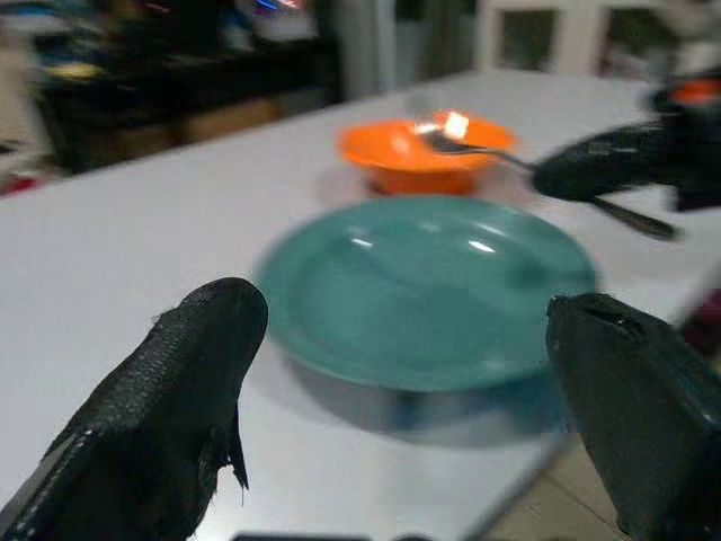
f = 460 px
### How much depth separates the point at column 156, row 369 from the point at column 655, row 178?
0.157m

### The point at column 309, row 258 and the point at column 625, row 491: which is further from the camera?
the point at column 309, row 258

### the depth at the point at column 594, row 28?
1.038m

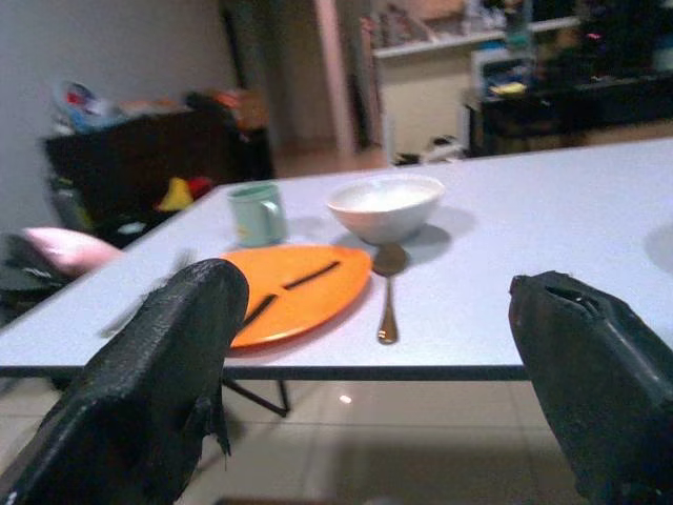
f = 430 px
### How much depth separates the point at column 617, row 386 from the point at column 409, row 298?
0.377m

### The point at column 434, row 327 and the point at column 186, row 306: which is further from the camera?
the point at column 434, row 327

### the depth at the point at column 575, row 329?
0.074m

